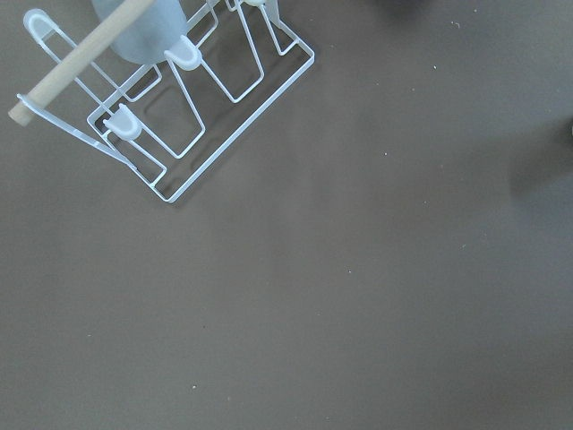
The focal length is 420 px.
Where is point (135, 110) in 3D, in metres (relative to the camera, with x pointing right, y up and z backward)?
(-0.169, 0.119, -0.465)

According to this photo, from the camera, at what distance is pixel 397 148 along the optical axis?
448 millimetres

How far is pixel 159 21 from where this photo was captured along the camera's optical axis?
346 millimetres

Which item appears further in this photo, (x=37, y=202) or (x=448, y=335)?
(x=37, y=202)

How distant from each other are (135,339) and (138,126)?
248 millimetres

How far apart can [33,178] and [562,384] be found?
0.603 metres

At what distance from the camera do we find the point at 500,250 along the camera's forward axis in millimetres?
434

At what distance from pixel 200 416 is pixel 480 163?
396 mm

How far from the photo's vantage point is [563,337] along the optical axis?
1.388 ft

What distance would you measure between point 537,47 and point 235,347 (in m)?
0.457

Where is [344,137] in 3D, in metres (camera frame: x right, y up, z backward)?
(0.062, 0.087, -0.452)

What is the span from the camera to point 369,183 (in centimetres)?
44.6

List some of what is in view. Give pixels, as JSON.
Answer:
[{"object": "wire rack", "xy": [179, 107]}]

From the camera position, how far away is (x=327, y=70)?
1.506 ft

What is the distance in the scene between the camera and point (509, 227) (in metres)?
0.435

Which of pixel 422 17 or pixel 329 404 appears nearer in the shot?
pixel 329 404

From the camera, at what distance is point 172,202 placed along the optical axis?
0.452 meters

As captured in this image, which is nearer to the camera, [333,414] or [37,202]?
[333,414]
